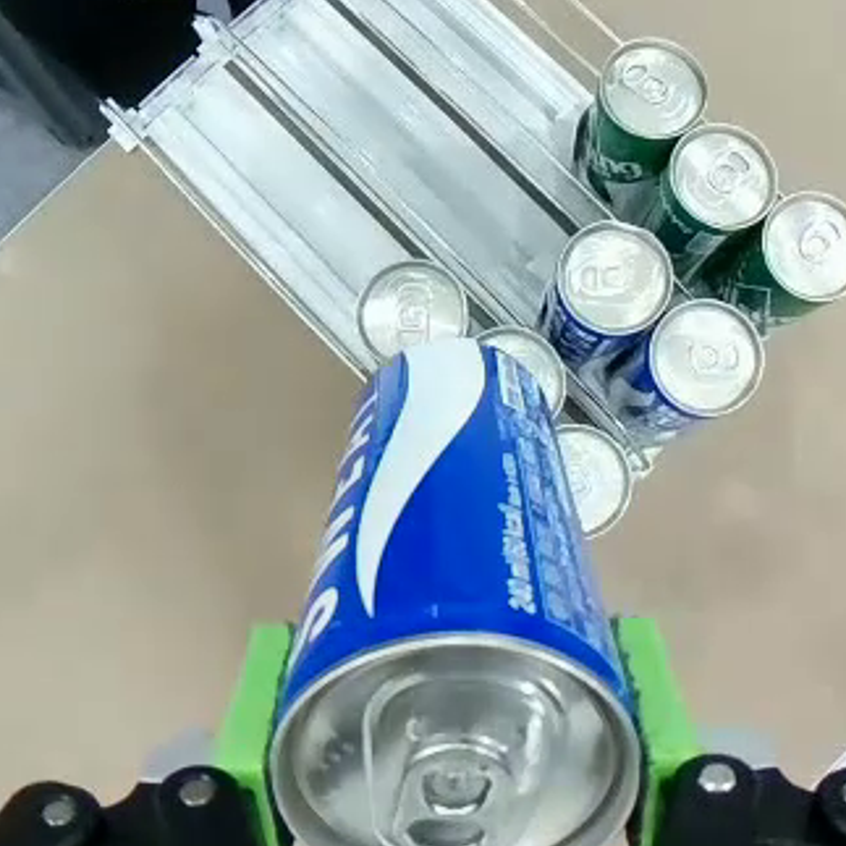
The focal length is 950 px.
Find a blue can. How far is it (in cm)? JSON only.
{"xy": [698, 367], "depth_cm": 40.0}
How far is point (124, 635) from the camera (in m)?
0.528
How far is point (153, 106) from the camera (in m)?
0.563
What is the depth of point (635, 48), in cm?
42.1
